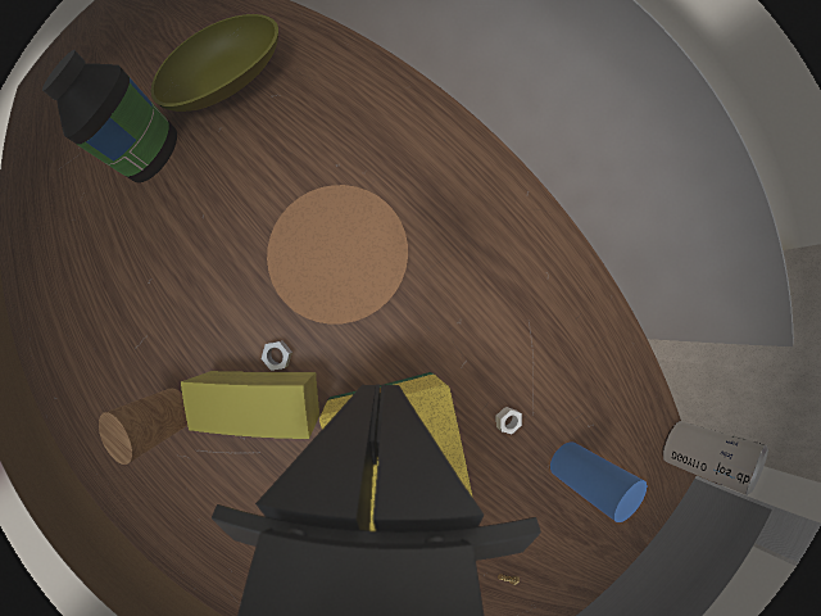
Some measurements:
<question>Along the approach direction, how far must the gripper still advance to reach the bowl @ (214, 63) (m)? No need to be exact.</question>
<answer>0.14</answer>
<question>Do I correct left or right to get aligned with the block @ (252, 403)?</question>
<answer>left</answer>
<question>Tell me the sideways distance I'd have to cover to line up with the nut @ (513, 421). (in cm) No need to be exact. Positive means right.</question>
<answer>+9</answer>
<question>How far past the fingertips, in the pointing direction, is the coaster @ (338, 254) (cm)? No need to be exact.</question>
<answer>7</answer>
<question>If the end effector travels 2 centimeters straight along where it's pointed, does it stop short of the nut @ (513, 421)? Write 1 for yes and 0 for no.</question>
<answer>1</answer>
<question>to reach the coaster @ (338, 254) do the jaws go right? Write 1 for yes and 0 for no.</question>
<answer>0</answer>
